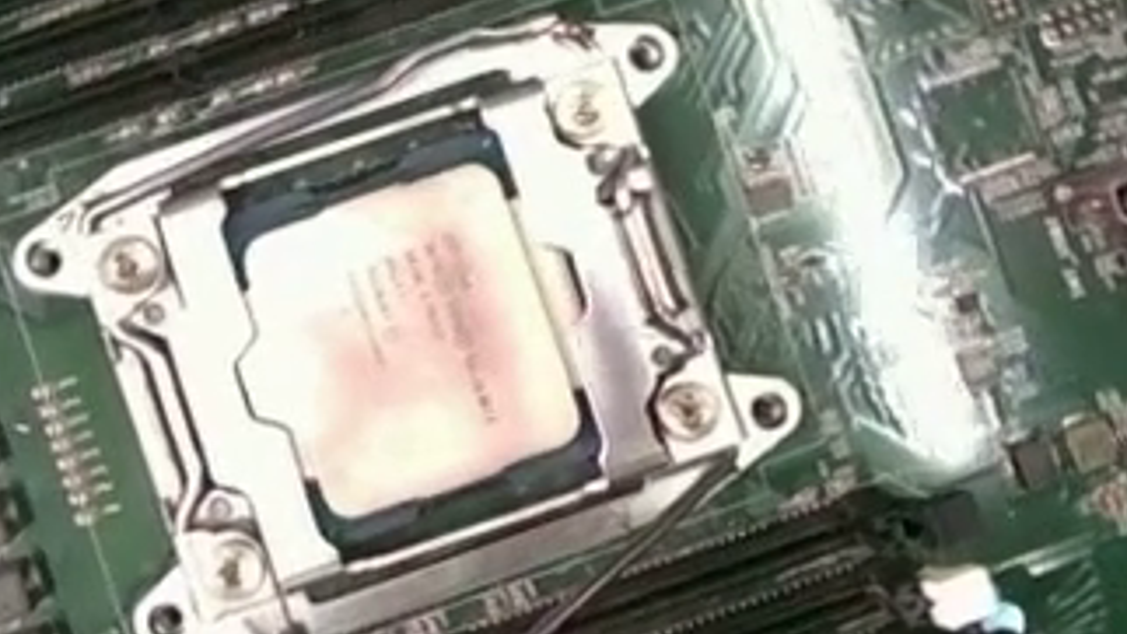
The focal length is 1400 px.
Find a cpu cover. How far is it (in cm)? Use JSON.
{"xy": [614, 309], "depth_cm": 20.0}
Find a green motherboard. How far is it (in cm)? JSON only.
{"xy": [1016, 68], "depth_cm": 21.1}
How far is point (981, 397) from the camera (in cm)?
20.8
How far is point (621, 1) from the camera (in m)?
0.209
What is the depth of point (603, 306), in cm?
20.0
